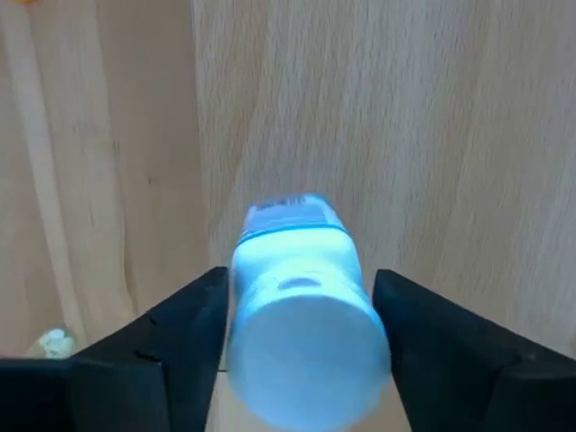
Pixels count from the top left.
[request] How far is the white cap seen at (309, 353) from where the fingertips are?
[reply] 2.5 centimeters, roughly.
